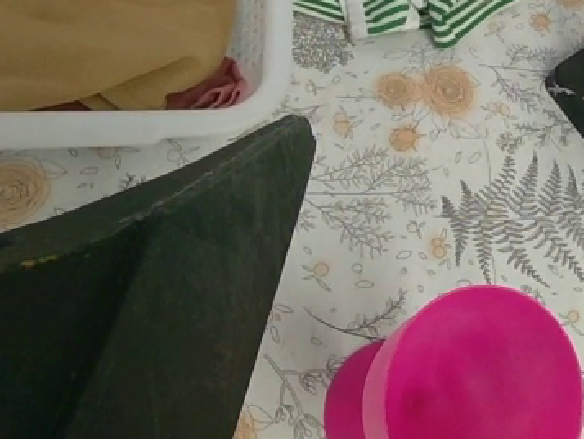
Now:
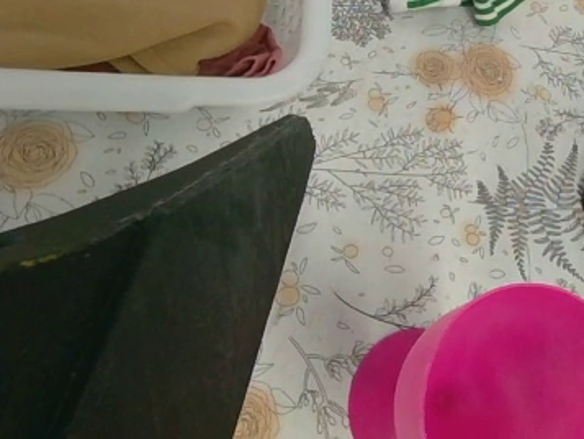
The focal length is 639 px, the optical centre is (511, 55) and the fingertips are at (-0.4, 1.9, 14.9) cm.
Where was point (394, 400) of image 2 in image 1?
[362, 406]
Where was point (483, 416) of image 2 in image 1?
[450, 417]
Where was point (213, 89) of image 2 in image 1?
[182, 121]
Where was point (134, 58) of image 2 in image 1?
[104, 95]
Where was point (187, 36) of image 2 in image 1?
[154, 73]
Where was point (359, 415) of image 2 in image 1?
[333, 425]
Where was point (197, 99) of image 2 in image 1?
[166, 131]
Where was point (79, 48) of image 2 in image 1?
[49, 89]
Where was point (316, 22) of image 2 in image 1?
[278, 52]
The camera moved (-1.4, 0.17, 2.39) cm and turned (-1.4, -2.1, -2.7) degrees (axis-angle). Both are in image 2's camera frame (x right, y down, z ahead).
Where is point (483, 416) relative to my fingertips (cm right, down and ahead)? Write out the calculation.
In image 1: (450, 417)
Lens distortion: small
Corrected for the turn = (450, 417) rotated by (1.4, 2.1, 2.7) degrees = (458, 393)
Disparity in x = 458 − 483 = -25 px
Pixels from centre = 458 − 511 = -53 px
Depth = (focal length × move right − pixels from centre × move ahead) / disparity = (639 × (-1.4) − (-53) × 2.39) / (-25) = (-894.6 − (-126.67)) / (-25) = -767.93 / (-25) = 30.7 cm
Right of the camera ≈ -1.4 cm
Down from the camera ≈ 17.6 cm
Offset = (right, down, depth) − fingertips = (-1.4, 17.6, 30.7) − (-0.4, 1.9, 14.9) = (-1.0, 15.7, 15.8) cm
Is that point where the fingertips would close? no
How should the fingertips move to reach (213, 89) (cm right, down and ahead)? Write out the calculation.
In image 1: (182, 121)
Lens distortion: small
Corrected for the turn = (182, 121) rotated by (1.4, 2.1, 2.7) degrees = (209, 90)
Disparity in x = 209 − 213 = -4 px, too small to triangulate
Depth by eye ≈ 28.6 cm
Right of the camera ≈ -13.5 cm
Down from the camera ≈ 1.5 cm
Offset = (right, down, depth) − fingertips = (-13.5, 1.5, 28.6) − (-0.4, 1.9, 14.9) = (-13.1, -0.4, 13.7) cm
Is that point where the fingertips would close? no
